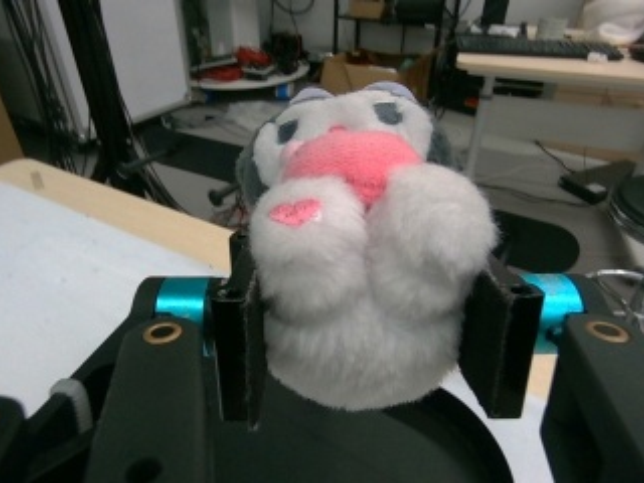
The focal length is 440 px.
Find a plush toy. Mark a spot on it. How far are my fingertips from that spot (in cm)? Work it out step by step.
Where the fingertips would meet: pixel (344, 266), depth ≈ 11.2 cm
Plush toy: pixel (373, 230), depth ≈ 7.8 cm
Forward = object depth − fingertip depth = 7.8 − 11.2 = -3.4 cm
Right of the fingertips ≈ 0.2 cm
Down from the fingertips ≈ -0.8 cm
Total distance = √(forward² + right² + down²) = √((-3.4)² + 0.2² + (-0.8)²) = 3.5 cm
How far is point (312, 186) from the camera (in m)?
0.080
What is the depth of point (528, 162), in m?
2.127
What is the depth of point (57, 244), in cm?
49.5
